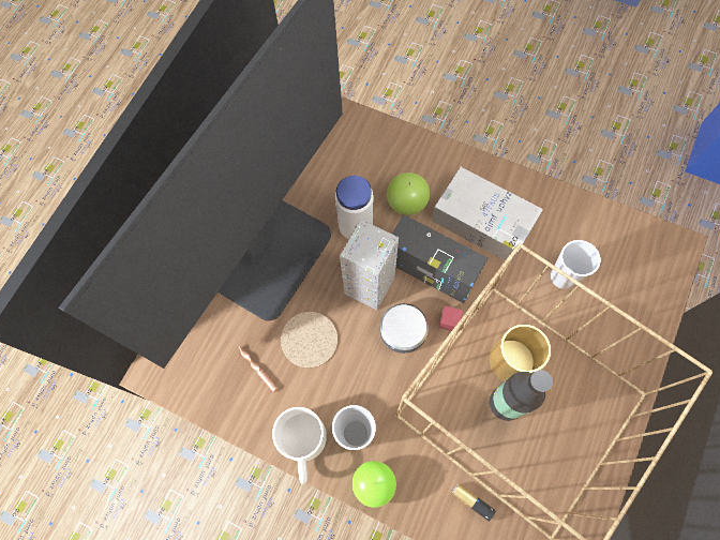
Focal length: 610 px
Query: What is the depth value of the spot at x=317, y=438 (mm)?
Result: 1045
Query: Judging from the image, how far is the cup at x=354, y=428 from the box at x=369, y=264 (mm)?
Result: 302
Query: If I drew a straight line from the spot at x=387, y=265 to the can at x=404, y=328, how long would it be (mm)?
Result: 150
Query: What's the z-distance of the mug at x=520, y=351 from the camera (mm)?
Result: 1090
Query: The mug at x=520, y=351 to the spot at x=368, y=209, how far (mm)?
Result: 368
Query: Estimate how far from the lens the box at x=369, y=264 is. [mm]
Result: 943
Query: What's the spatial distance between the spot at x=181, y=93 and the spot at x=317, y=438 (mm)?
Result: 612
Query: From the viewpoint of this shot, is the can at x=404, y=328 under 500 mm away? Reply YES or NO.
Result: NO
